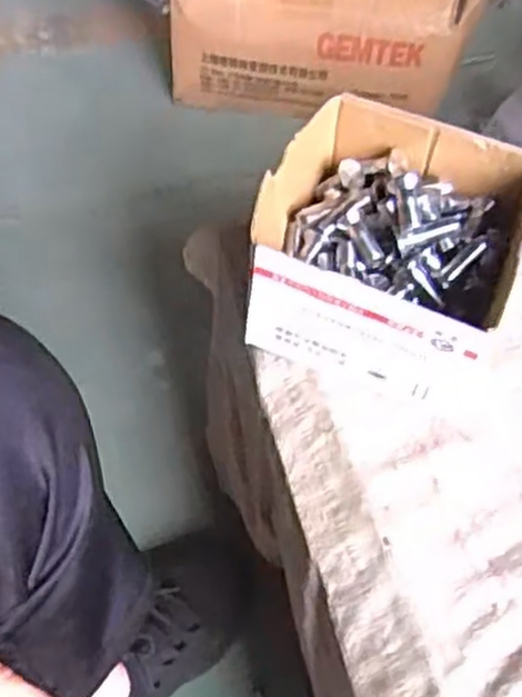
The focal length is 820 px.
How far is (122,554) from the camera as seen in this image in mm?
485

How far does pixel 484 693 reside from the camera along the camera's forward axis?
0.38 meters

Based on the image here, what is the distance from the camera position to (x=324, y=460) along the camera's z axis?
0.45 metres

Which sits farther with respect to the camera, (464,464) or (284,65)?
(284,65)

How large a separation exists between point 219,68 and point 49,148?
239 mm

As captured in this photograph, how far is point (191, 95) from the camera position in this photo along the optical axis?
1.08 meters

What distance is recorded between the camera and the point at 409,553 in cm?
41.9

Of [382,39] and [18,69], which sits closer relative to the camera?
[382,39]

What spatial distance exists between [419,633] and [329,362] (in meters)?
0.15

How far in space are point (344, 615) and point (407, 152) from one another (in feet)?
0.91

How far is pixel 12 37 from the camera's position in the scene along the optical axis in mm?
1227

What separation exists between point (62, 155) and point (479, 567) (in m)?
0.80

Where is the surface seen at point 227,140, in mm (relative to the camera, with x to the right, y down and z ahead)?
(-42, -256, 1018)

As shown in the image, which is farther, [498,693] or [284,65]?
[284,65]

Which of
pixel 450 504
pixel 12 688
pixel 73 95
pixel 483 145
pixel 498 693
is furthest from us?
pixel 73 95

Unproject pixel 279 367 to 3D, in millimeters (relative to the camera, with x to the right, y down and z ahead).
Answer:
(11, 11, 488)

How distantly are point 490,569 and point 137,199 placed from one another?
675mm

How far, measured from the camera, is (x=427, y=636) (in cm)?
39.3

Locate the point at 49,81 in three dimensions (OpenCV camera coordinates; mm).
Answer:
(-293, -369, 1140)

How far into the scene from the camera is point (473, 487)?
447 mm

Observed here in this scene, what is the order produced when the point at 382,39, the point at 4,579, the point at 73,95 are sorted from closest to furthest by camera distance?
the point at 4,579 < the point at 382,39 < the point at 73,95

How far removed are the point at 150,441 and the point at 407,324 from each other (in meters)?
0.44

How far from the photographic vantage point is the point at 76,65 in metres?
1.17
